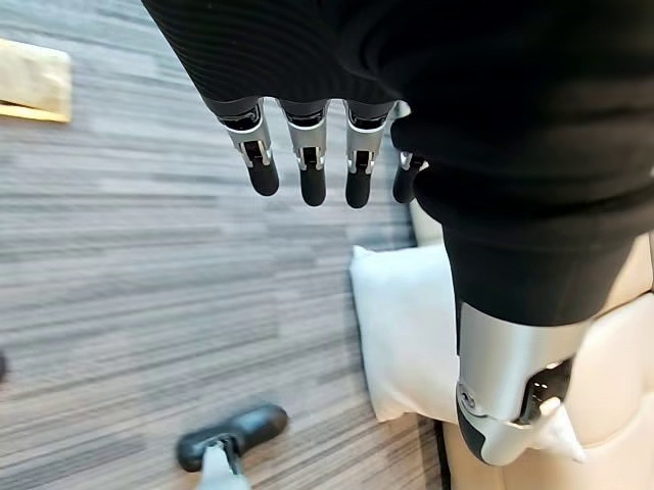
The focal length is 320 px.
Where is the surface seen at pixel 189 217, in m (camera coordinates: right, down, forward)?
(-0.265, -0.080, 0.584)

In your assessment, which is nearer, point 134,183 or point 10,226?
point 10,226

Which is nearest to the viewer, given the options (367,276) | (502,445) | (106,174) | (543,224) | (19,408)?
(543,224)

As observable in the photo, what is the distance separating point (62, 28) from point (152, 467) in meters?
0.730

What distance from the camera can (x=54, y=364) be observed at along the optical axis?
1.510ft

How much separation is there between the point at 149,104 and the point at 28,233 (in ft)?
0.943

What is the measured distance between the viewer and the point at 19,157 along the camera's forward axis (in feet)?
1.519

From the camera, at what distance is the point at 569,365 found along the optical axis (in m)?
0.061

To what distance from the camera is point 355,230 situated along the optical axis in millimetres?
790

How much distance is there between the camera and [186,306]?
565 millimetres

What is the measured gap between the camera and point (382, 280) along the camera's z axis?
656 millimetres

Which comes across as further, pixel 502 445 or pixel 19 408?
pixel 19 408

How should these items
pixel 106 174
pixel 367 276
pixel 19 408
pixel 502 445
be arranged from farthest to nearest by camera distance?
pixel 367 276 → pixel 106 174 → pixel 19 408 → pixel 502 445

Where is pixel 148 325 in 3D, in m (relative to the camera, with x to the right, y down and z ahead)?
(-0.309, 0.107, 0.531)

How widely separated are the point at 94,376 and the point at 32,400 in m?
0.077

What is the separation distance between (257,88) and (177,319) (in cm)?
55.3

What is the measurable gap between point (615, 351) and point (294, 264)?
673mm

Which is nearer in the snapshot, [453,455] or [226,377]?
[226,377]

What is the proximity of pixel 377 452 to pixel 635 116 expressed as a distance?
868 millimetres

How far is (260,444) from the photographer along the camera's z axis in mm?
592

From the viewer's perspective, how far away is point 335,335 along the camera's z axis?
28.59 inches

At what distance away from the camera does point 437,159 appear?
5.5cm

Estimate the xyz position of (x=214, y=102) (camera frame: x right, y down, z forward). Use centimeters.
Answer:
(-3.7, -5.0, 10.0)
